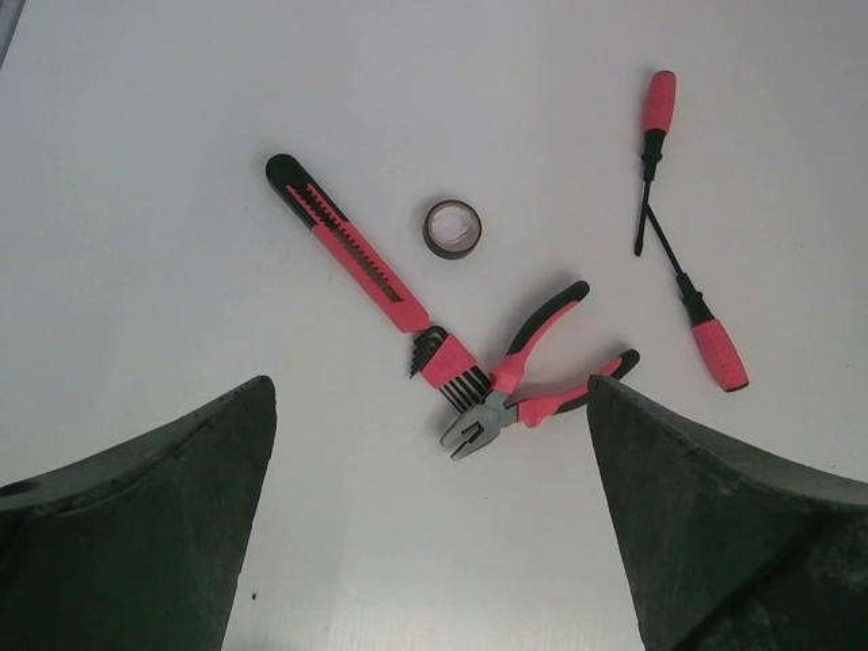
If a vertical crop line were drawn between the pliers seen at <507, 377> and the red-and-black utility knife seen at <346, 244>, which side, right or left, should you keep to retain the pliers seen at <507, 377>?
Right
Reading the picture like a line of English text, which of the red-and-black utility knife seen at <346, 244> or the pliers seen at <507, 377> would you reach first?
The red-and-black utility knife
